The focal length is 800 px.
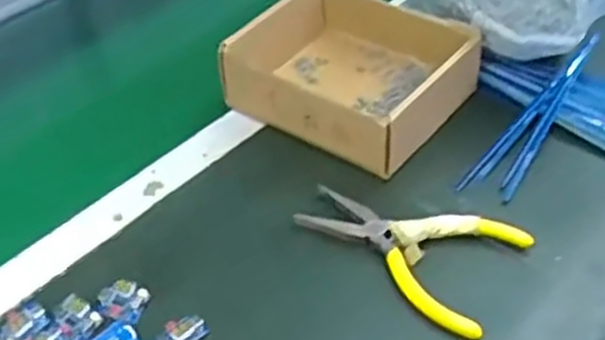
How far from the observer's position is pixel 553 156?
0.591 meters

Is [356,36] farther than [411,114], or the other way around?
[356,36]

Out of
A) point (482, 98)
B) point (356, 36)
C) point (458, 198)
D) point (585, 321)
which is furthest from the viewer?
point (356, 36)

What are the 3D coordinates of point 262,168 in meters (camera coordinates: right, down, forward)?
(-0.030, -0.001, 0.599)

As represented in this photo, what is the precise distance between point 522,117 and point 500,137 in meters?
0.029

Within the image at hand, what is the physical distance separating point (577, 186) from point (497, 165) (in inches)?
2.27

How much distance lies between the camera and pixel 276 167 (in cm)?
60.3

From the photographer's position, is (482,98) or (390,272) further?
(482,98)

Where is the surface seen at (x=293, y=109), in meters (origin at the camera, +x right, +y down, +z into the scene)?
(-0.007, -0.046, 0.607)

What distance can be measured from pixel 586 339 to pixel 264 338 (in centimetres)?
19.3

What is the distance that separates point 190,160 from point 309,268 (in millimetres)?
151

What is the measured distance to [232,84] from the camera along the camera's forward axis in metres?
0.636

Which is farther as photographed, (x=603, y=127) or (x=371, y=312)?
(x=603, y=127)

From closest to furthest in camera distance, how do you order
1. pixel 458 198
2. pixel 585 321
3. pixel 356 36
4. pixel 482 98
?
1. pixel 585 321
2. pixel 458 198
3. pixel 482 98
4. pixel 356 36

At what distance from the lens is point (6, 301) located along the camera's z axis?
1.720 ft

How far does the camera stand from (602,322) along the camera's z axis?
482mm

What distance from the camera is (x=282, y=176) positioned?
1.941 feet

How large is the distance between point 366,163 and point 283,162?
0.067 m

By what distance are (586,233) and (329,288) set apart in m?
0.181

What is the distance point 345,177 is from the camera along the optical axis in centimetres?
59.4

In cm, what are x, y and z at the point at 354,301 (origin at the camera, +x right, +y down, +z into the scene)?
(3.3, 8.3, 50.0)

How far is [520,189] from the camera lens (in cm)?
56.5

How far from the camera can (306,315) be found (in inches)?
19.48
